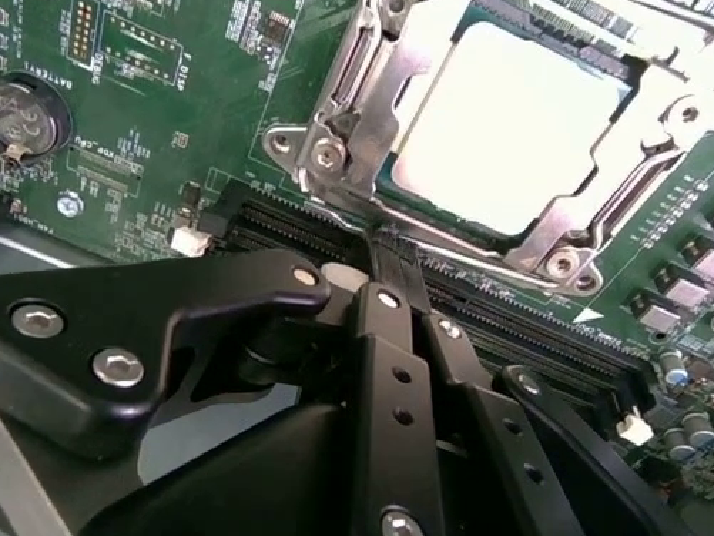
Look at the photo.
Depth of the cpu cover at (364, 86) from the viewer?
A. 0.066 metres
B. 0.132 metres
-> B
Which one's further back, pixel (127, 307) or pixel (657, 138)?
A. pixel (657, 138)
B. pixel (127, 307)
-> A
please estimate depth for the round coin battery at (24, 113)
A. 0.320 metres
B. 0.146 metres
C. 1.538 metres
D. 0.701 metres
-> B
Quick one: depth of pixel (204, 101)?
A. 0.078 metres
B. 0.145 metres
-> B
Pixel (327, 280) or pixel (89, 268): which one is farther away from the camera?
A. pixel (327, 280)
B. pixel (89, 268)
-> A
